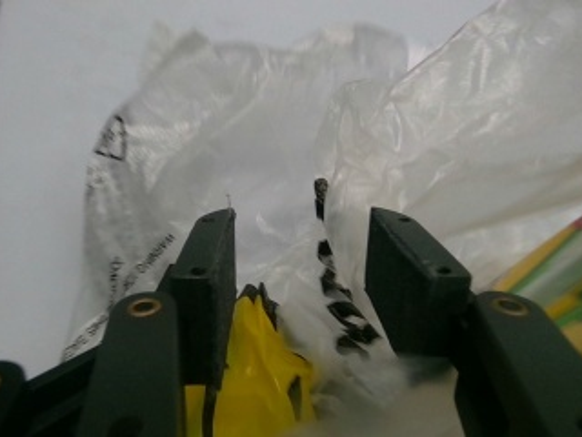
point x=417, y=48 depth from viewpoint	10 in
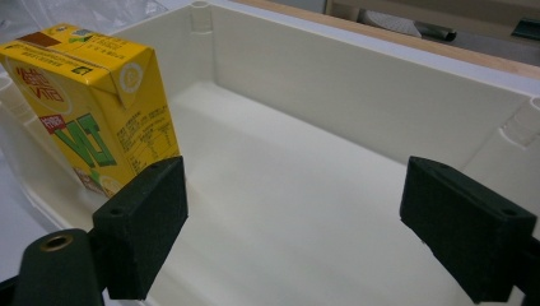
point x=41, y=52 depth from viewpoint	5 in
